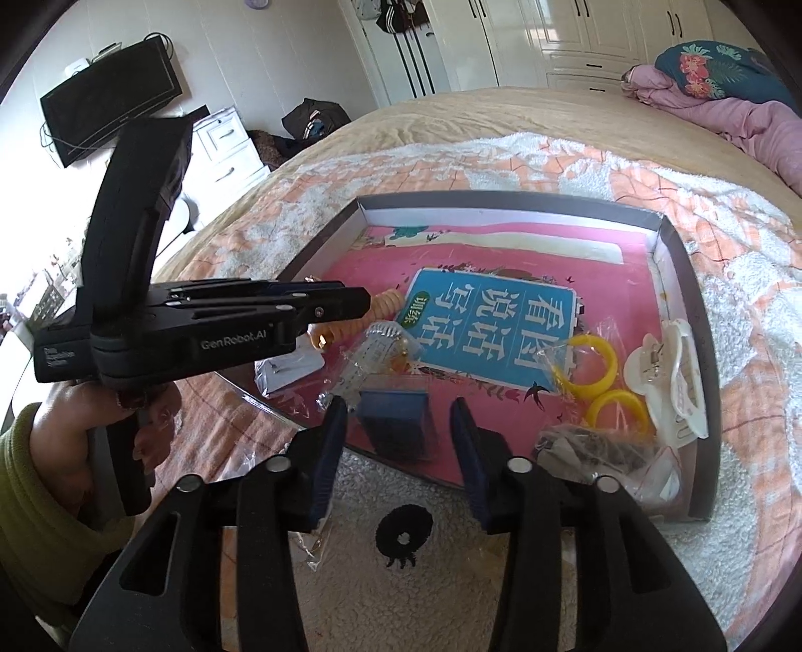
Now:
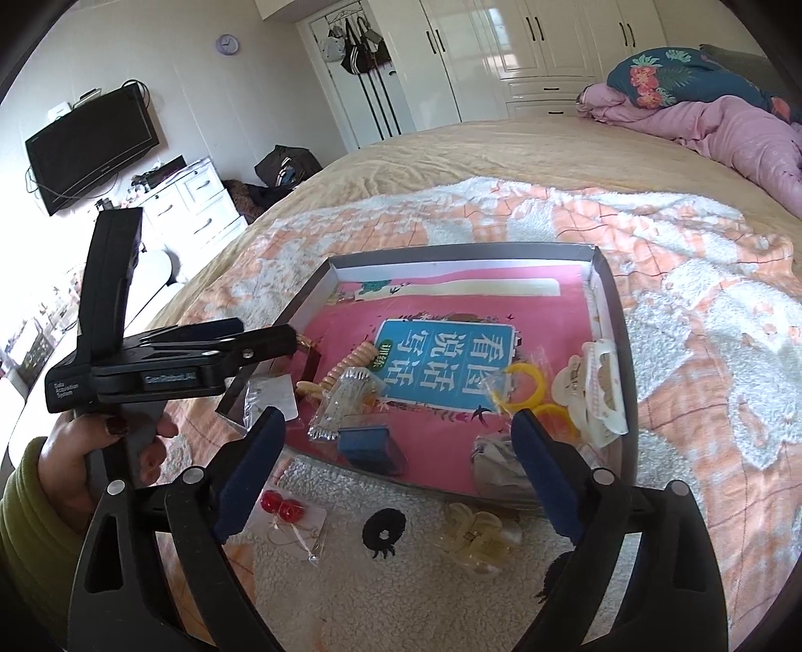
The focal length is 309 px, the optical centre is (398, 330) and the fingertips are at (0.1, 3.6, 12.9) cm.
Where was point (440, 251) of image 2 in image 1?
[486, 197]
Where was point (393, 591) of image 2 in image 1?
[408, 610]
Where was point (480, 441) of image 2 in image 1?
[547, 432]
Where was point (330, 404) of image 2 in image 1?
[348, 366]
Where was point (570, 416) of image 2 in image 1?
[648, 408]
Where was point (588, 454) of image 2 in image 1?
[667, 459]
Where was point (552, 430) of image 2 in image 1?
[619, 423]
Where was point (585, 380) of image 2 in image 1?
[672, 366]
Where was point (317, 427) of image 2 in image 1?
[328, 394]
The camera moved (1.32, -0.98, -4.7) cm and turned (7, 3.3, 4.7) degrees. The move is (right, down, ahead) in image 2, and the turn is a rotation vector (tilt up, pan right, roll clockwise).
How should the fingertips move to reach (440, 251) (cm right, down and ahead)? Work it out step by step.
Same point in image 1: (486, 197)
Lens distortion: too large to triangulate
Estimated depth: about 30.7 cm
Right of the camera: about 4.3 cm
Down from the camera: about -8.1 cm
Offset = (right, down, depth) - fingertips = (4.3, -8.1, 30.7) - (0.1, 3.6, 12.9) = (4.2, -11.7, 17.8) cm
Is that point where the fingertips would close? no
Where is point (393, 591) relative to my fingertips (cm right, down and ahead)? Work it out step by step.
Same point in image 1: (408, 610)
Lens distortion: too large to triangulate
Estimated depth: about 12.7 cm
Right of the camera: about -0.3 cm
Down from the camera: about 14.6 cm
Offset = (right, down, depth) - fingertips = (-0.3, 14.6, 12.7) - (0.1, 3.6, 12.9) = (-0.4, 11.0, -0.2) cm
Is that point where the fingertips would close? no
